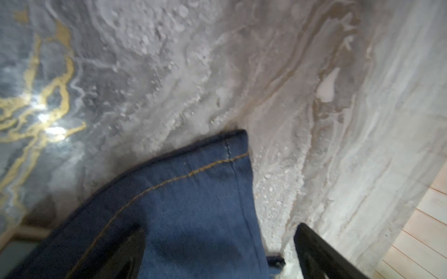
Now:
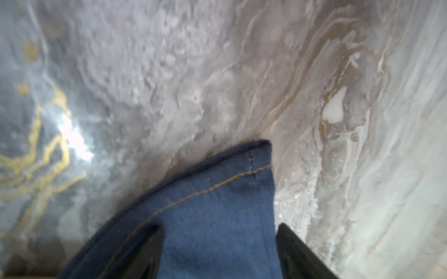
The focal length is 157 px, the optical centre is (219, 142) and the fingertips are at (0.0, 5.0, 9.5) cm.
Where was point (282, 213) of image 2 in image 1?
[273, 186]
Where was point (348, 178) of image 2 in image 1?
[332, 158]
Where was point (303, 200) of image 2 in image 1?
[292, 176]
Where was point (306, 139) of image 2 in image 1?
[300, 115]
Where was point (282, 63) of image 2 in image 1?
[287, 34]
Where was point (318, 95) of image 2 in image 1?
[315, 72]
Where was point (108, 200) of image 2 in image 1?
[107, 157]
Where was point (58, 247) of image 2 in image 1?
[49, 205]
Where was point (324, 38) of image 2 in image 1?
[326, 15]
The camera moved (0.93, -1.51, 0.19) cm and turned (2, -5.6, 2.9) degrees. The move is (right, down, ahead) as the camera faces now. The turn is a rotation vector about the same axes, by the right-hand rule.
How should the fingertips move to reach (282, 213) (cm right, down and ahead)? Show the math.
Same point in image 1: (273, 186)
Lens distortion: small
With the camera's turn undone = (273, 186) rotated by (-2, 5.6, -2.9) degrees = (294, 191)
Disparity in y = 191 - 213 = -22 px
Pixels from centre = 191 - 142 = 49 px
Depth = (focal length × move down - pixels from centre × move ahead) / disparity = (157 × (-1.51) - 49 × 0.19) / (-22) = (-237.07 - 9.31) / (-22) = -246.38 / (-22) = 11.2 cm
Right of the camera ≈ 4.5 cm
Down from the camera ≈ 4.7 cm
Offset = (right, down, depth) - fingertips = (4.5, 4.7, 11.2) - (0.0, 5.0, 9.5) = (4.5, -0.3, 1.7) cm
If I closed now, would that point be between the fingertips? no
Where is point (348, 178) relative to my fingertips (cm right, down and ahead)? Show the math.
Same point in image 1: (332, 158)
Lens distortion: small
With the camera's turn undone = (332, 158) rotated by (-2, 5.6, -2.9) degrees = (359, 158)
Disparity in y = 158 - 178 = -20 px
Pixels from centre = 158 - 142 = 16 px
Depth = (focal length × move down - pixels from centre × move ahead) / disparity = (157 × (-1.51) - 16 × 0.19) / (-20) = (-237.07 - 3.04) / (-20) = -240.11 / (-20) = 12.0 cm
Right of the camera ≈ 9.9 cm
Down from the camera ≈ 2.6 cm
Offset = (right, down, depth) - fingertips = (9.9, 2.6, 12.0) - (0.0, 5.0, 9.5) = (9.9, -2.4, 2.5) cm
If I closed now, would that point be between the fingertips? no
